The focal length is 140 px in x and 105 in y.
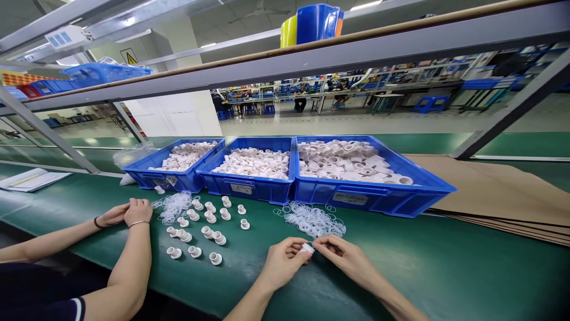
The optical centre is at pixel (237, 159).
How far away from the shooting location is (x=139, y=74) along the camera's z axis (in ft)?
2.132

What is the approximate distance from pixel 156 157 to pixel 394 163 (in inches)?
42.99

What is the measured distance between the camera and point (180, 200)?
587mm

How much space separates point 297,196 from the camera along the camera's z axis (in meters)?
0.510

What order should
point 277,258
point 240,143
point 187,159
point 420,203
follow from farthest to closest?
point 240,143
point 187,159
point 420,203
point 277,258

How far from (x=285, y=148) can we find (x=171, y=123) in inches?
93.81

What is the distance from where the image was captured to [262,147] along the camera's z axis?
2.896 feet

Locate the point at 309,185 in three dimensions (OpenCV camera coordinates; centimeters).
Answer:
(23.7, 11.4, 45.9)

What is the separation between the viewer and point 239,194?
1.883 ft

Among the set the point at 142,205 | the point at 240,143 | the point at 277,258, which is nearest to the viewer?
the point at 277,258

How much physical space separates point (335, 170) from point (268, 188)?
30.8 centimetres

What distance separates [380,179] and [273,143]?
0.512 meters

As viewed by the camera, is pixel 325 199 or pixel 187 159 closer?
pixel 325 199

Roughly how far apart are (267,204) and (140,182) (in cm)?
63.8

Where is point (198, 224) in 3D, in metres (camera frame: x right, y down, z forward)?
(-0.141, 0.312, 0.504)

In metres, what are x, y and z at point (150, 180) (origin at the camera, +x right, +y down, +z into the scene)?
(-0.416, 0.129, 0.666)

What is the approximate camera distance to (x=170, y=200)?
60.1cm

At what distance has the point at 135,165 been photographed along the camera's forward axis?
0.698 m

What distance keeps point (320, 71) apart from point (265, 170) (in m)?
0.575

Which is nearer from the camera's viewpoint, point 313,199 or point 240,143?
point 313,199

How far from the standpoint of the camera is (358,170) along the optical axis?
552 millimetres

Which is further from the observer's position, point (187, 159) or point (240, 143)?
point (240, 143)

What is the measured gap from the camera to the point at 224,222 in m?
0.494
